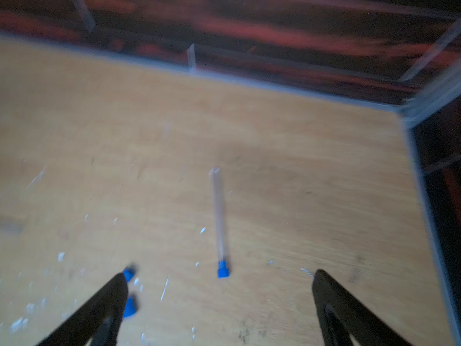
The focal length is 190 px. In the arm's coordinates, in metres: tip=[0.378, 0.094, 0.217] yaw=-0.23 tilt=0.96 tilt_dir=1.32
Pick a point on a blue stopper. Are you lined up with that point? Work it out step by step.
Blue stopper: at (223, 269)
Where the gripper would land if lowered vertically: (212, 283)
Offset right in the image ≈ 0.016 m
Offset up in the image ≈ 0.016 m
Image right, in the arm's axes = (cos(yaw), sin(yaw)) = (cos(-0.23), sin(-0.23)) = (0.974, -0.228)
Image up, in the arm's axes = (-sin(yaw), cos(yaw)) = (0.228, 0.974)
Move = offset right × image right + offset up × image up = 0.016 × (0.974, -0.228) + 0.016 × (0.228, 0.974) = (0.019, 0.012) m
New position = tip + move = (0.378, 0.094) + (0.019, 0.012) = (0.397, 0.106) m
Length of the move = √(0.019² + 0.012²) = 0.022 m
Lined up (within 0.02 m)? 0.022 ≥ 0.02, so no
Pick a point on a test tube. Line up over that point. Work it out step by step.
Test tube: at (215, 172)
Where the gripper would land if lowered vertically: (212, 283)
Offset right in the image ≈ 0.003 m
Offset up in the image ≈ 0.161 m
Image right, in the arm's axes = (cos(yaw), sin(yaw)) = (cos(-0.23), sin(-0.23)) = (0.974, -0.228)
Image up, in the arm's axes = (-sin(yaw), cos(yaw)) = (0.228, 0.974)
Move = offset right × image right + offset up × image up = 0.003 × (0.974, -0.228) + 0.161 × (0.228, 0.974) = (0.040, 0.156) m
New position = tip + move = (0.378, 0.094) + (0.040, 0.156) = (0.418, 0.250) m
Length of the move = √(0.040² + 0.156²) = 0.161 m
Lined up before the move (within 0.02 m)? 0.161 ≥ 0.02, so no
